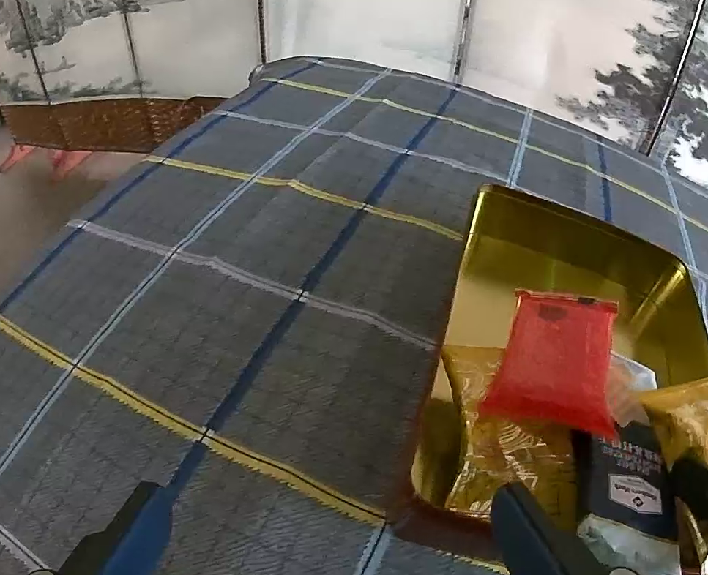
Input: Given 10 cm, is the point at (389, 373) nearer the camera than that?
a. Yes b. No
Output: b.
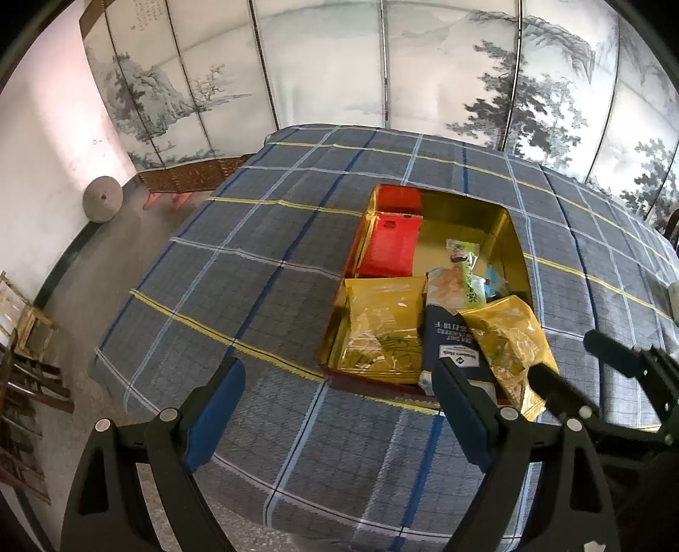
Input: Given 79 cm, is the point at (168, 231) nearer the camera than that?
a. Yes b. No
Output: b.
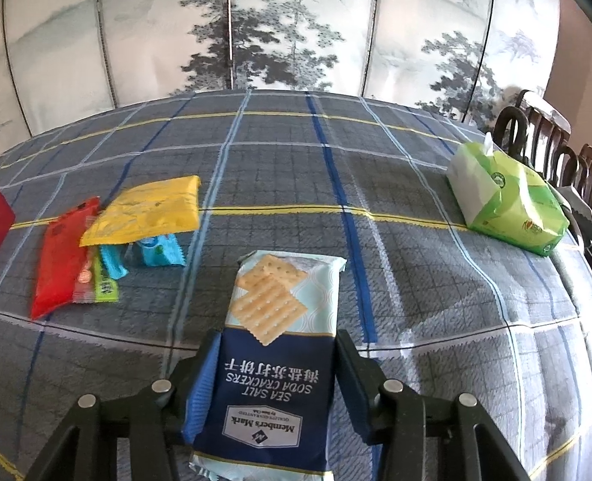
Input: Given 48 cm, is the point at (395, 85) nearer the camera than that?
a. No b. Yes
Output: a.
